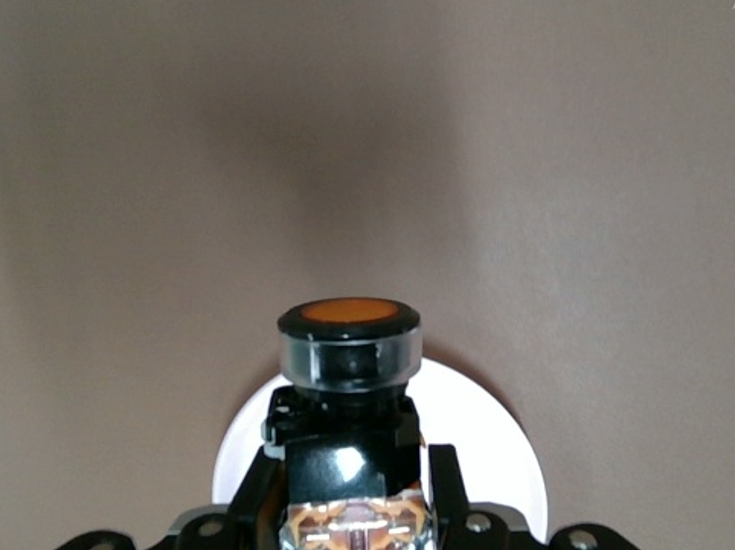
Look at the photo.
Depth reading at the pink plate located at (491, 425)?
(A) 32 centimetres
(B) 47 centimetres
A
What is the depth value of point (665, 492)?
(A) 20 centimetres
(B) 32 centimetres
B
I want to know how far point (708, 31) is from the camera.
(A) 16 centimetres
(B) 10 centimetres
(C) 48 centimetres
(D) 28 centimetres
D
